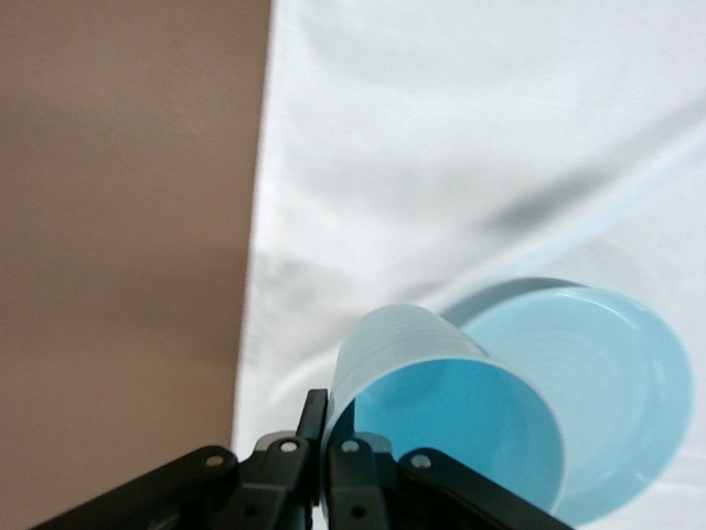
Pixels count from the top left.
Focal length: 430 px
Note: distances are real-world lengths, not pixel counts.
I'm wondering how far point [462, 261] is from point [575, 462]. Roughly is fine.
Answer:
7 inches
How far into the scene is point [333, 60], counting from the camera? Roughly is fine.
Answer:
9 inches
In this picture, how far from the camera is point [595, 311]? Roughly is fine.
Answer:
11 inches
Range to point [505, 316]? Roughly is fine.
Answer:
11 inches
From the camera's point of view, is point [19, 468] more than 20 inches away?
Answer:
nope
